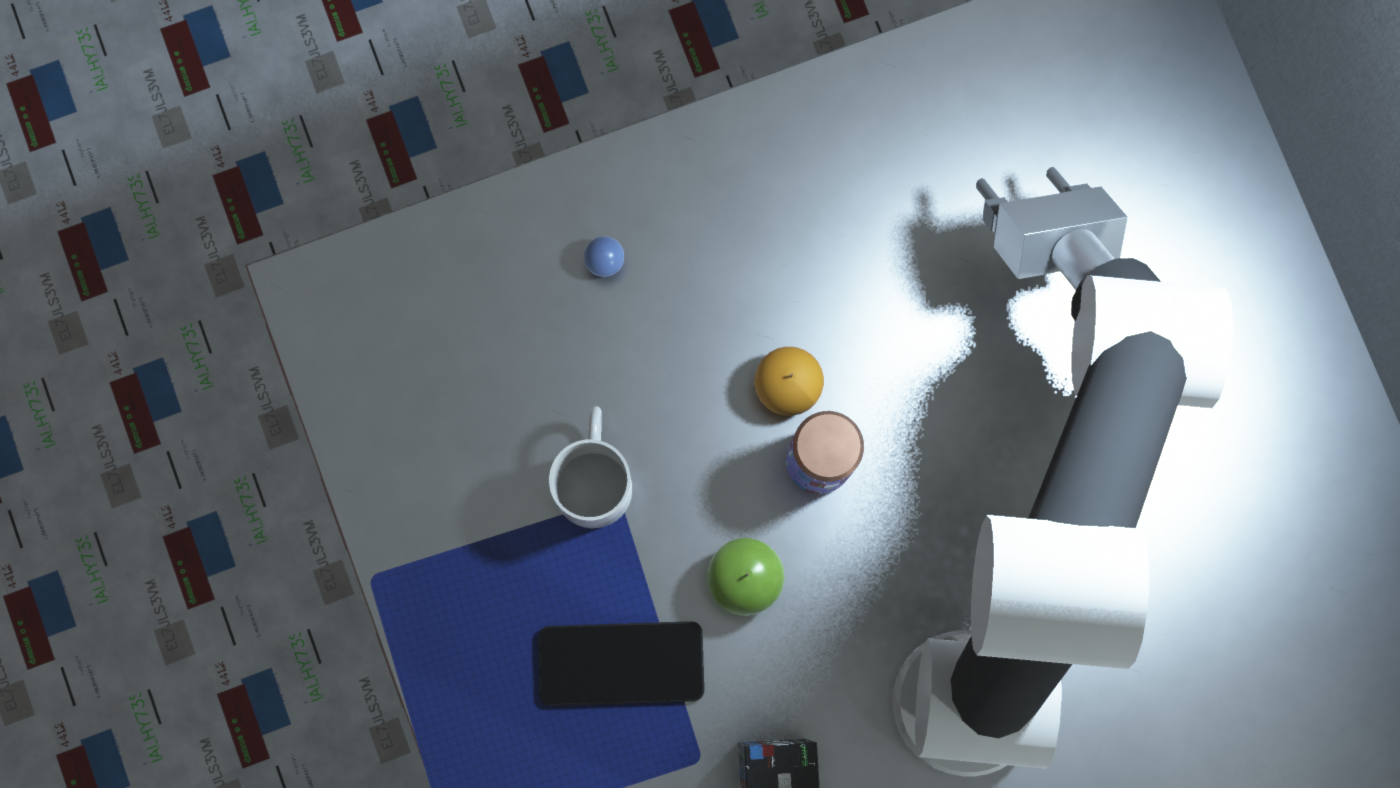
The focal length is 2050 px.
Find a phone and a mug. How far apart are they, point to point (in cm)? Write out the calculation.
Phone: pixel (621, 663), depth ≈ 196.3 cm
Mug: pixel (591, 479), depth ≈ 199.3 cm
Gap across the image ≈ 17.8 cm
Depth gap = 199.3 − 196.3 = 3.0 cm
Straight-line distance = √(gap across the image² + depth gap²) = √(17.8² + 3.0²) = 18.1 cm
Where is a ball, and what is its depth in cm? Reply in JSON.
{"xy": [604, 256], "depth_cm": 198.9}
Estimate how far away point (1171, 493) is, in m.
2.004
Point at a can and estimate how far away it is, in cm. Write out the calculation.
Position in the image: (824, 452)
Edges: (793, 436), (856, 468)
Span in the image = √((856 − 793)² + (468 − 436)²) = 71 px
Real span ≈ 6.5 cm
Depth = focal length × real span ÷ span in the image = 2050 × 6.5 ÷ 71 = 187.7 cm
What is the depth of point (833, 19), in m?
2.882
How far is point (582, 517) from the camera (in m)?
1.901
